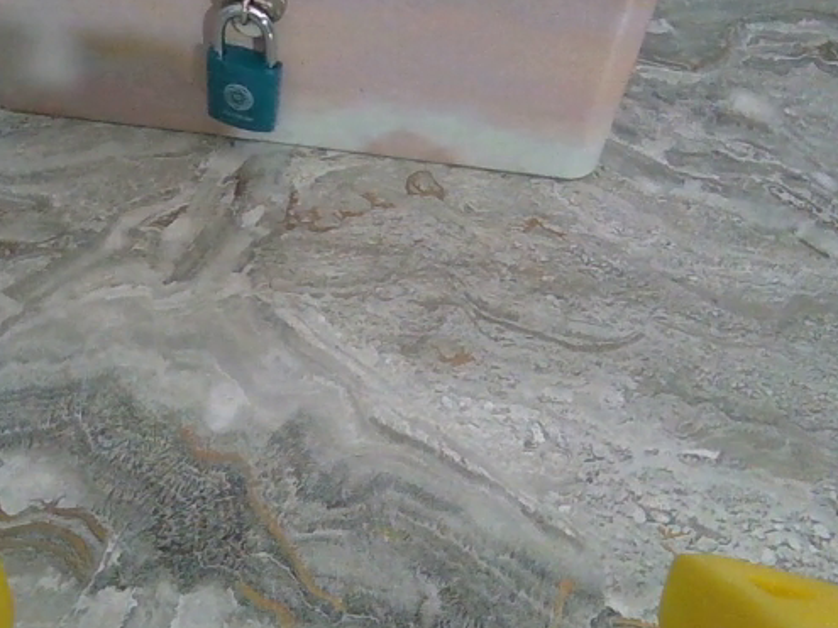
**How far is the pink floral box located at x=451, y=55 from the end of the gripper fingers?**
175 mm.

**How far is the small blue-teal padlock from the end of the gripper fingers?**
179 mm.

